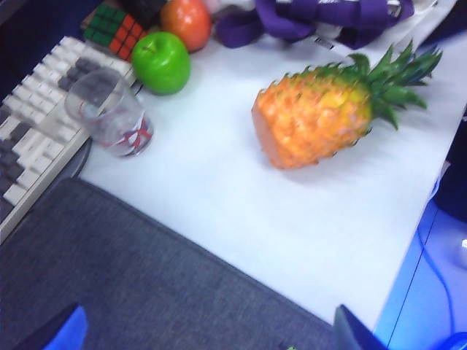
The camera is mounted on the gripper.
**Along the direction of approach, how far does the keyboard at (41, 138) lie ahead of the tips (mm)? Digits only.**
340

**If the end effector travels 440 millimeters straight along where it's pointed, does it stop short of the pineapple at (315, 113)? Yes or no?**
no

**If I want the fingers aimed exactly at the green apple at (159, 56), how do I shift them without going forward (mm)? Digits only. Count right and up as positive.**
[-101, 4]

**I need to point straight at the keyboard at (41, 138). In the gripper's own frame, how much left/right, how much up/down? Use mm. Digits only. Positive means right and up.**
[-255, -89]

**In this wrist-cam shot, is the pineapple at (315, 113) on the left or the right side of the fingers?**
right

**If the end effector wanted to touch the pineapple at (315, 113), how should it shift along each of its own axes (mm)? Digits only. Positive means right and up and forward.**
[80, -23, 244]

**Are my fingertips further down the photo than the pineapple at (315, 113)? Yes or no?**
yes

